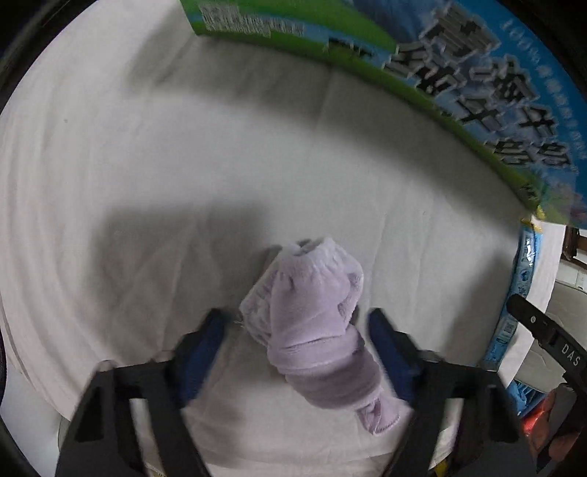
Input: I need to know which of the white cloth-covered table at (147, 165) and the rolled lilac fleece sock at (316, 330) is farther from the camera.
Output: the white cloth-covered table
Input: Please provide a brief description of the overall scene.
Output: A soft, rolled-up lilac item rests on a pale surface, with dark gripper fingers at the bottom edge of the view. A blue and green patterned object extends across the top. Further items, including a slim blue object and a black mechanical part, are visible at the right-hand side.
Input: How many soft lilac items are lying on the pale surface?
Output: Only one.
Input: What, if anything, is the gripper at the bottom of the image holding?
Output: The gripper does not appear to be holding anything.
